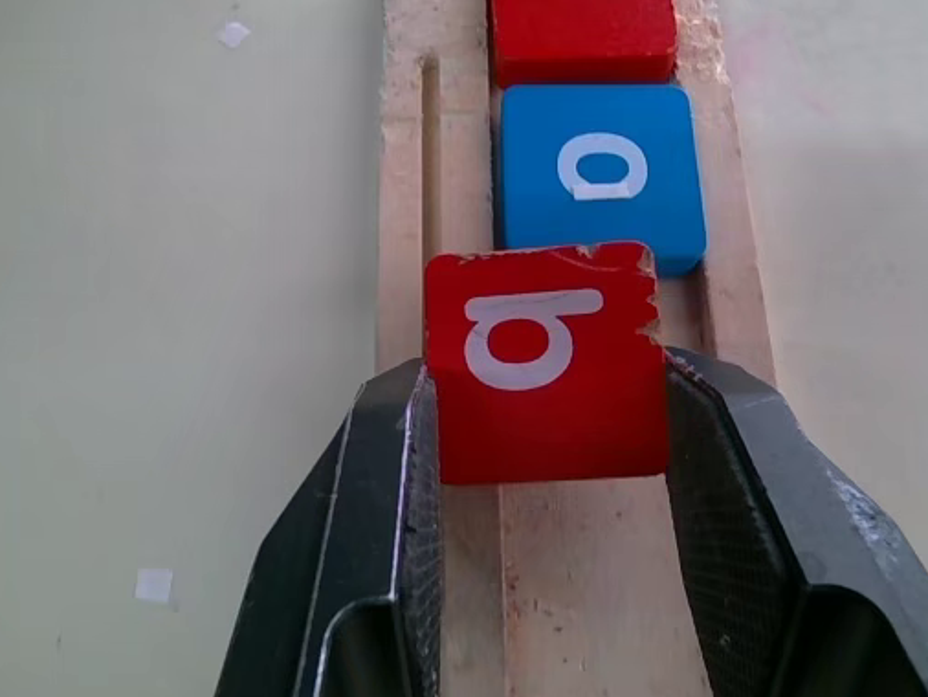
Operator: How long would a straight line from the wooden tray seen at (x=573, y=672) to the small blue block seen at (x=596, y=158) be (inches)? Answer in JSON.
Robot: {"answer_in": 3}
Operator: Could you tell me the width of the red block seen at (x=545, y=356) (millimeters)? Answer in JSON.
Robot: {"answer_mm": 30}
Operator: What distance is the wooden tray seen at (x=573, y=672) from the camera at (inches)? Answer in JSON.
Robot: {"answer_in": 4}
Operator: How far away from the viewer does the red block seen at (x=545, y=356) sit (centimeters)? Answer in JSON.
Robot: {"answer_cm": 9}
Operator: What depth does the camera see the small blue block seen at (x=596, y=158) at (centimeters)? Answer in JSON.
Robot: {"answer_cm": 11}
